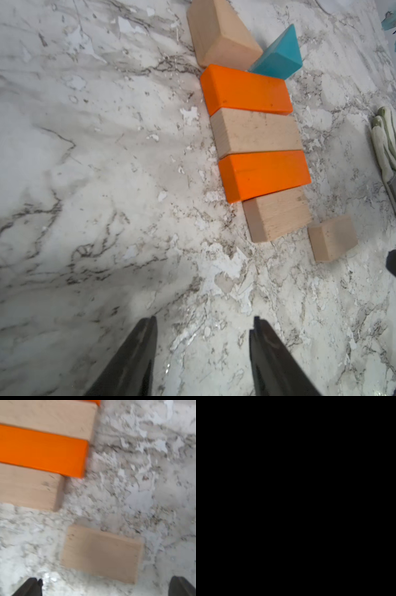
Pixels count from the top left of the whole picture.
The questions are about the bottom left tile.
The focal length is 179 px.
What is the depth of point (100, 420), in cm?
15.9
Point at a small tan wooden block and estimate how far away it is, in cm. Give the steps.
Location: (101, 553)
Opposite edges: (63, 544), (140, 563)
Apparent size = √((140 − 63)² + (563 − 544)²) = 79 px
Physical size ≈ 5.9 cm
Depth = focal length × physical size ÷ apparent size = 179 × 5.9 ÷ 79 = 13.4 cm
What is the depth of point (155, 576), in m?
0.145
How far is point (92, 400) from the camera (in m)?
0.148
